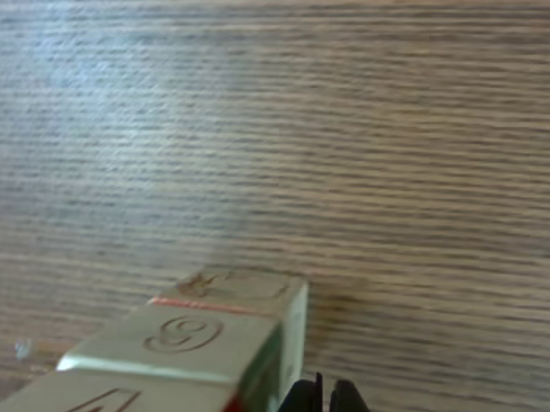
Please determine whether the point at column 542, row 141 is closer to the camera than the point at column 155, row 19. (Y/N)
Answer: Y
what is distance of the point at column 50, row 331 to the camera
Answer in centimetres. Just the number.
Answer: 15.7
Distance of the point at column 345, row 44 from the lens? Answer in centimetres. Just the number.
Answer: 12.4
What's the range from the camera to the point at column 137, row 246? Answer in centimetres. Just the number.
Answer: 14.6
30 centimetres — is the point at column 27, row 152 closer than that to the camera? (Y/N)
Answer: Y
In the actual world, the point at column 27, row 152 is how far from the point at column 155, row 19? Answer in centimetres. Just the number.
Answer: 5.3
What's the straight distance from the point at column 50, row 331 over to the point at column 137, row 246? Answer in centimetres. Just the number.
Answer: 4.0
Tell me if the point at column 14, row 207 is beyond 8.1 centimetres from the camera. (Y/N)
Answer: Y
